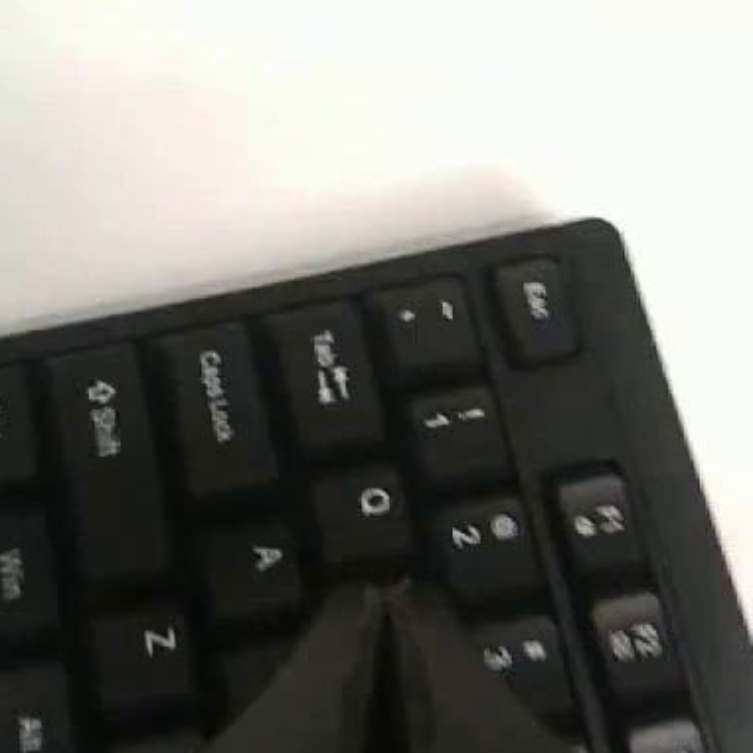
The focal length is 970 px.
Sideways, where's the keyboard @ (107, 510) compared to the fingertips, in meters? About 0.044 meters to the left, I think.
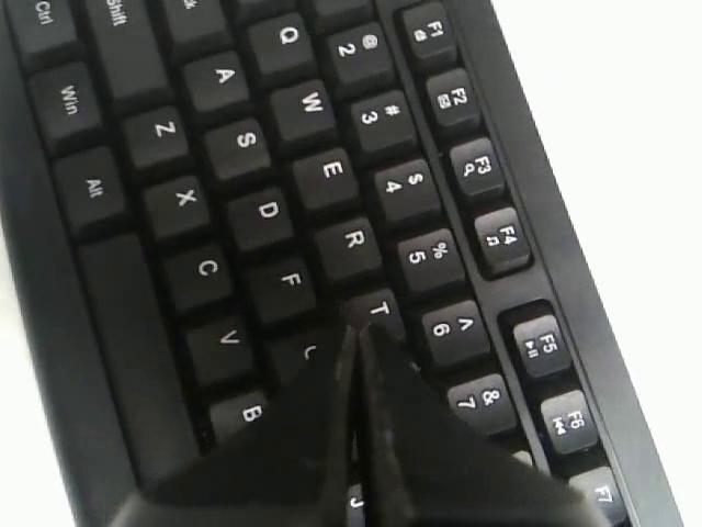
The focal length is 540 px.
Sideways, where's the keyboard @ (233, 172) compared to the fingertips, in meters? About 0.031 meters to the left, I think.
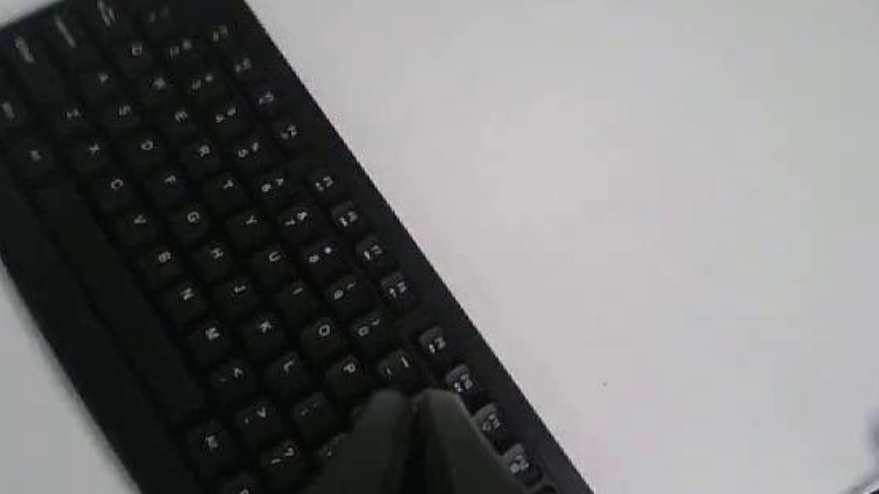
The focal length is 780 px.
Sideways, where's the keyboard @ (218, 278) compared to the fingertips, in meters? About 0.075 meters to the left, I think.
